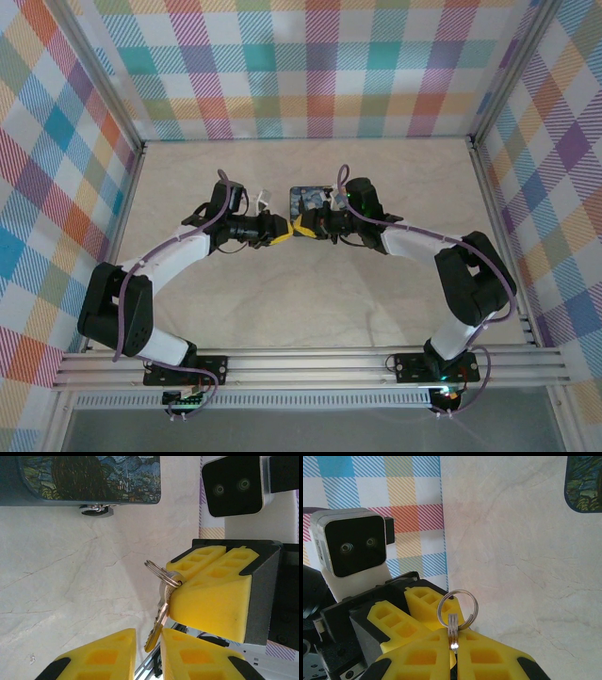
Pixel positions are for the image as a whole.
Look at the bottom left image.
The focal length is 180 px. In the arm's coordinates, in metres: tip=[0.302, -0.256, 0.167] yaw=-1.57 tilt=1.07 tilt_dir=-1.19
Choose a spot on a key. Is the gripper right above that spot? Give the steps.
Key: pixel (159, 614)
Going straight down, the gripper lands at: (8, 597)
Offset right in the picture ≈ 0.002 m
Offset up in the picture ≈ 0.013 m, after correcting for the viewing angle (in raw pixels, the point is below the landing spot)
Picture right, in the arm's axes = (cos(yaw), sin(yaw)) = (cos(-1.57), sin(-1.57)) = (0.001, -1.000)
Picture up, in the arm's axes = (-sin(yaw), cos(yaw)) = (1.000, 0.001)
Move = offset right × picture right + offset up × picture up = 0.002 × (0.001, -1.000) + 0.013 × (1.000, 0.001) = (0.013, -0.002) m
New position = tip + move = (0.302, -0.256) + (0.013, -0.002) = (0.315, -0.258) m
Distance to move = √(0.013² + (-0.002)²) = 0.013 m
Lined up (within 0.02 m)? 0.013 < 0.02, so yes
